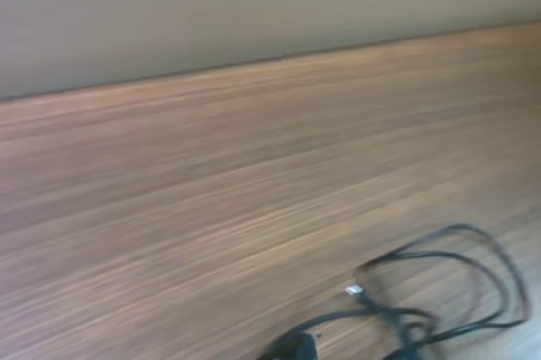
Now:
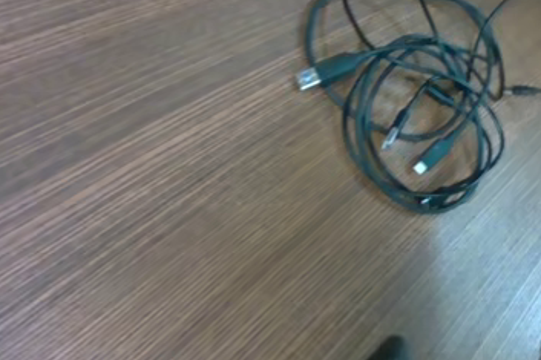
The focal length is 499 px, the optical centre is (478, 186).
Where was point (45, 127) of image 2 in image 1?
[260, 318]
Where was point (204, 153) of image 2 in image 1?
[358, 348]
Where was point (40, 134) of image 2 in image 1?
[256, 323]
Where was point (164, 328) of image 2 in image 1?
out of view
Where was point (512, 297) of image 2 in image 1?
out of view
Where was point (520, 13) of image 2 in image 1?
out of view
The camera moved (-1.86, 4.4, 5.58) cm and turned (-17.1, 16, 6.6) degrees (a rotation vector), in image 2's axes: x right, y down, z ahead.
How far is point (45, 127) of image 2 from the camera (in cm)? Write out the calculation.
In image 1: (260, 318)
Lens distortion: too large to triangulate
Depth: about 23.8 cm
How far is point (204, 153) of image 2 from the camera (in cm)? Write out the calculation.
In image 1: (358, 348)
Lens distortion: small
With the camera's turn undone = (358, 348) rotated by (17.1, -16, -6.6) degrees = (220, 223)
Shift in y = 223 - 153 = 70 px
Pixels from centre = 223 - 186 = 37 px
Depth = (focal length * move down - pixels from centre * move ahead) / shift = (499 * 4.4 - 37 * 5.58) / 70 = (2195.6 - 206.46) / 70 = 1989.14 / 70 = 28.4 cm
